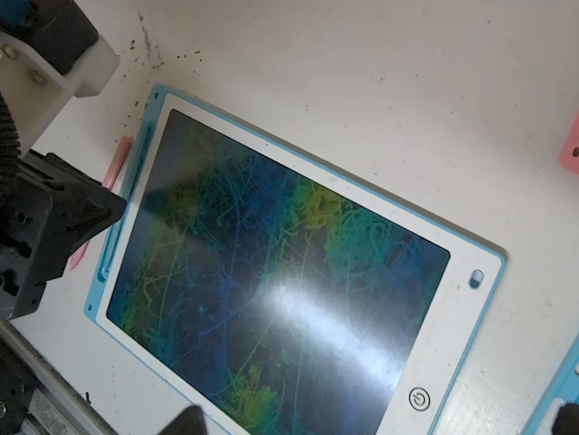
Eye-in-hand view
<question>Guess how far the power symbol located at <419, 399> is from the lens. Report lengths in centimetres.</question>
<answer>22.9</answer>
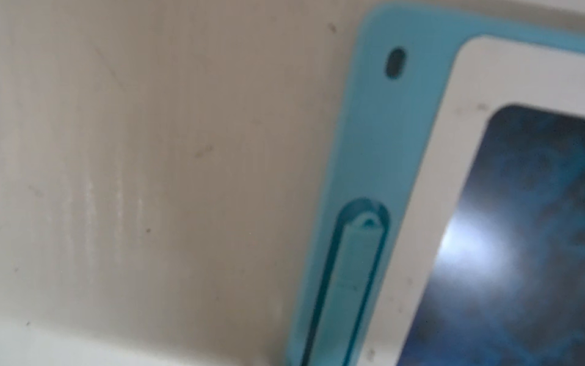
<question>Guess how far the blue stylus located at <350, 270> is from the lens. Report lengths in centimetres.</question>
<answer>8.8</answer>
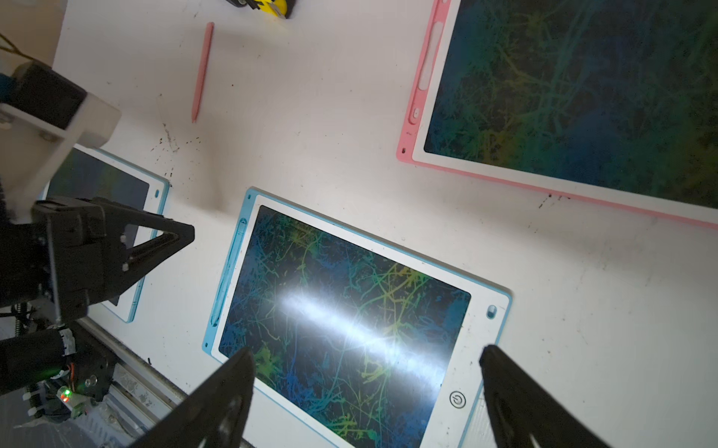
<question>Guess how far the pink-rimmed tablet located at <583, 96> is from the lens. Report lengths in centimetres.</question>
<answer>19.4</answer>
